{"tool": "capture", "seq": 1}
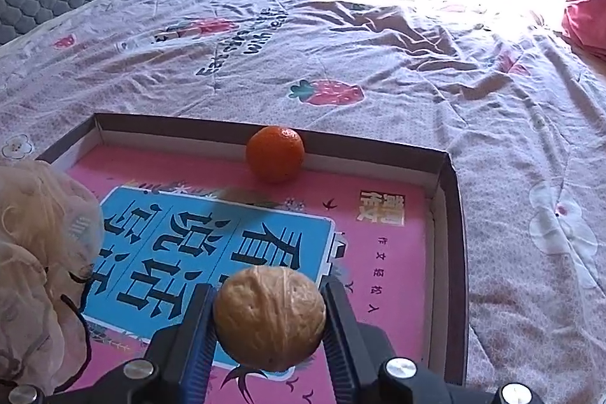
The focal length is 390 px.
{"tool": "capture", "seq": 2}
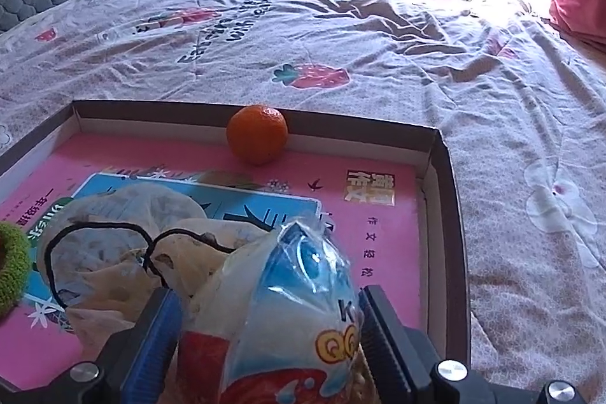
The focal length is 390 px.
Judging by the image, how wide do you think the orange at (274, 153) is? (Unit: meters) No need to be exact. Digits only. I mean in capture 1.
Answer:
0.04
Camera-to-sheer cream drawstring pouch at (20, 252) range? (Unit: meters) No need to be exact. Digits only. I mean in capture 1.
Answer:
0.10
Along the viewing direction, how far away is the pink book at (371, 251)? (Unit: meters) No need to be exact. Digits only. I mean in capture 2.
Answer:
0.20
